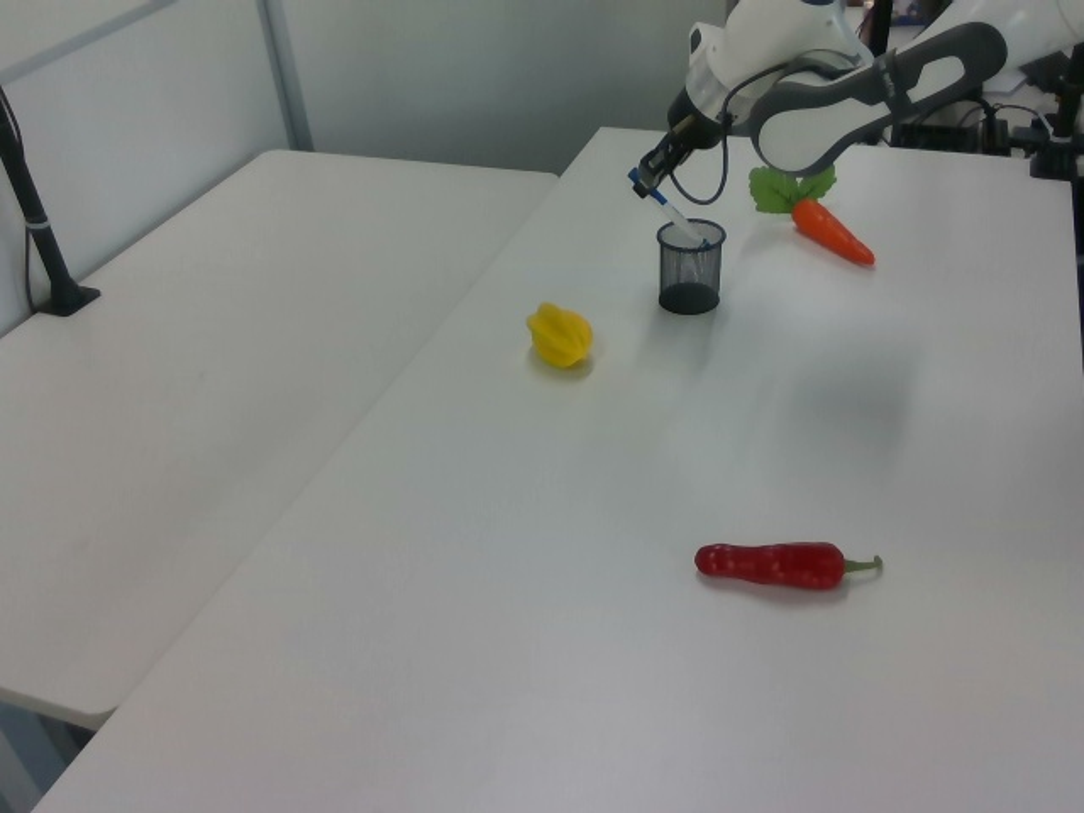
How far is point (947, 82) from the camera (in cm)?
96.0
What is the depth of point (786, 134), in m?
1.045
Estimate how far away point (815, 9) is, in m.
1.046
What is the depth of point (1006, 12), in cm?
92.2
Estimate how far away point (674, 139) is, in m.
1.234
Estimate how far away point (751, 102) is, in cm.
115.7
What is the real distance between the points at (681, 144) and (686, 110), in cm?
4.6
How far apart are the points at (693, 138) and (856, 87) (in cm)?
25.6
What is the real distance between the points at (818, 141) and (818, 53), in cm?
11.6
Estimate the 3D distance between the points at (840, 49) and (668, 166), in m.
0.270
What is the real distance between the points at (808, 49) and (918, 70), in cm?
16.0
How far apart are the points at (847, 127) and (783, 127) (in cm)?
6.3
